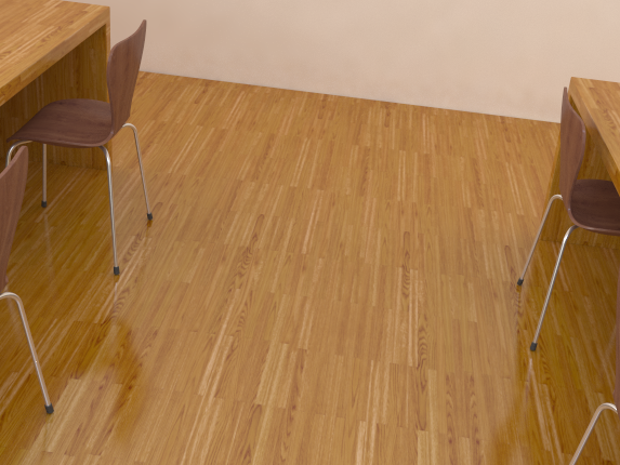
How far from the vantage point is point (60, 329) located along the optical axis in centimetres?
268

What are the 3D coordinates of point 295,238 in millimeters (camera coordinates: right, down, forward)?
(-47, 21, 3316)

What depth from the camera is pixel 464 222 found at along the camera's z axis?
3558 millimetres

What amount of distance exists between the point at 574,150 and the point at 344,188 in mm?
1319

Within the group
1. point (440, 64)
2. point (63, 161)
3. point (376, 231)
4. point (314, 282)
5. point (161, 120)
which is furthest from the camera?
point (440, 64)

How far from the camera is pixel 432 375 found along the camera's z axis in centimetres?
261

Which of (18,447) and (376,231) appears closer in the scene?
(18,447)

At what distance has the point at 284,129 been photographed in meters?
4.31

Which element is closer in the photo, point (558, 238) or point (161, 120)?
point (558, 238)

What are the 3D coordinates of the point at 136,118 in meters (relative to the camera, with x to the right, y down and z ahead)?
(-0.74, -0.49, 4.26)

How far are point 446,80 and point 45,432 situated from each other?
304cm

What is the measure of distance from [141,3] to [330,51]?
3.06 feet

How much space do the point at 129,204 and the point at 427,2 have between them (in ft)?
6.35

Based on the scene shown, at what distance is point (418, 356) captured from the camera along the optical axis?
8.83 ft

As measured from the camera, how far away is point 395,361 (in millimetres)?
2656

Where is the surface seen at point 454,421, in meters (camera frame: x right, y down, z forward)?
(0.37, 0.48, 2.42)

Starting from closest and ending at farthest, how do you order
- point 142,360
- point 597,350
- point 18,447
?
point 18,447
point 142,360
point 597,350

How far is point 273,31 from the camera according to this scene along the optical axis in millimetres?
4738

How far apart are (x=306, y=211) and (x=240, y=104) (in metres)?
1.20

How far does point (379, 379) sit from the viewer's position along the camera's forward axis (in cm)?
257

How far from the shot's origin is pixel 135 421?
92.0 inches

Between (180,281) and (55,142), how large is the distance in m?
0.54

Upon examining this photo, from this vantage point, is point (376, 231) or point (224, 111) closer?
point (376, 231)
